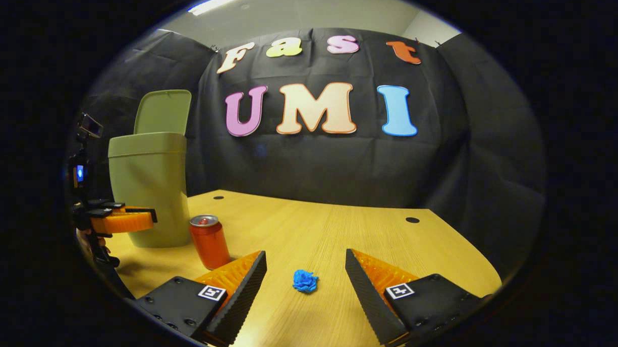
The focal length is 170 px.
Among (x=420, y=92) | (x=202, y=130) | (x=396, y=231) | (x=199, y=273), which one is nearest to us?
(x=199, y=273)

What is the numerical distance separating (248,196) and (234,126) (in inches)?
17.88

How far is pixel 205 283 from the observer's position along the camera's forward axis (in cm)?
6.3

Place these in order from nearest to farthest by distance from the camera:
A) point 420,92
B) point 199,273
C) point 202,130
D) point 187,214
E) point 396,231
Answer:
point 199,273, point 187,214, point 396,231, point 420,92, point 202,130

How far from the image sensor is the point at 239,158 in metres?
0.81

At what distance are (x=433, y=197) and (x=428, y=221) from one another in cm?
19.6

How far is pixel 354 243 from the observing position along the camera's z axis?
14.00 inches

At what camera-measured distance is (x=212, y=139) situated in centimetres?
86.5

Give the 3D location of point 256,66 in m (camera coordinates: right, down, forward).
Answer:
(-0.316, -0.761, 0.728)

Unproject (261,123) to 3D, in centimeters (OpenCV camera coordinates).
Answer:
(-24.0, -29.0, 75.0)

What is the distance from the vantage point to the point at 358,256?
4.66 inches

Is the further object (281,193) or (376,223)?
(281,193)

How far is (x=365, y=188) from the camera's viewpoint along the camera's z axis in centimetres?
64.8

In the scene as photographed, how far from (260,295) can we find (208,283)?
0.17 metres

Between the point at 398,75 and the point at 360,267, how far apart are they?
0.87 m

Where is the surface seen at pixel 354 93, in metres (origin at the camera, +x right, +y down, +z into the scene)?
(0.203, -0.406, 0.611)

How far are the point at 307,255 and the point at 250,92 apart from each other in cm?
90.3

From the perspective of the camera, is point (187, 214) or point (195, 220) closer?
point (195, 220)

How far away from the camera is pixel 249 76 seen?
0.74 meters

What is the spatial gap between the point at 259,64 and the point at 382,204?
111.3 centimetres

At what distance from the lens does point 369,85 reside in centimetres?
58.8

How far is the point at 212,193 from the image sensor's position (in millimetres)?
815

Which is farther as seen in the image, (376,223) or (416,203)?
(416,203)
